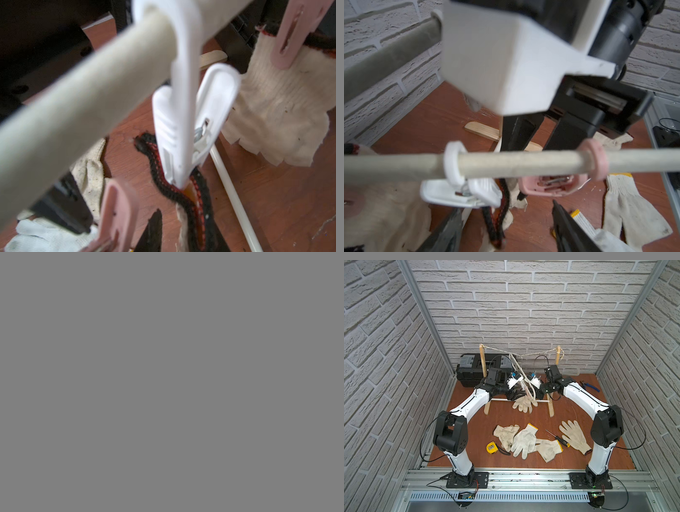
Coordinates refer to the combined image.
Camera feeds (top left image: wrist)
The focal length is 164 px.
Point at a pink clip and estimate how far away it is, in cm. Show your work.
Pixel: (292, 27)
Edges: (285, 10), (314, 29)
Size in pixels = sqrt((314 - 285)**2 + (29 - 10)**2) = 35 px
Real size ~ 2.1 cm
Depth = focal length * real size / size in pixels = 164 * 2.1 / 35 = 9.8 cm
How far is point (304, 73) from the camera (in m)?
0.112
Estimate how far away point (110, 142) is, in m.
0.320
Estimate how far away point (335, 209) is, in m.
0.238
